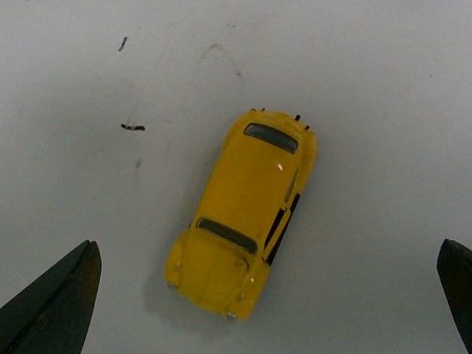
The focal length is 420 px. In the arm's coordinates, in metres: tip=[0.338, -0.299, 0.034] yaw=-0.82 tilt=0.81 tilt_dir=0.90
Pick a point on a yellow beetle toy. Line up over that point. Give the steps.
Yellow beetle toy: at (245, 211)
Spot straight below the gripper: (270, 257)
Gap right in the picture ≈ -0.009 m
Gap up in the picture ≈ 0.018 m
Picture right, in the arm's axes = (cos(yaw), sin(yaw)) = (cos(-0.82), sin(-0.82)) = (0.682, -0.731)
Picture up, in the arm's axes = (-sin(yaw), cos(yaw)) = (0.731, 0.682)
Move = gap right × picture right + gap up × picture up = -0.009 × (0.682, -0.731) + 0.018 × (0.731, 0.682) = (0.007, 0.019) m
Goal = tip + move = (0.338, -0.299) + (0.007, 0.019) = (0.345, -0.280) m
Length of the move = √(0.007² + 0.019²) = 0.02025 m
Lined up before moving (within 0.02 m)? 0.02025 ≥ 0.02, so no
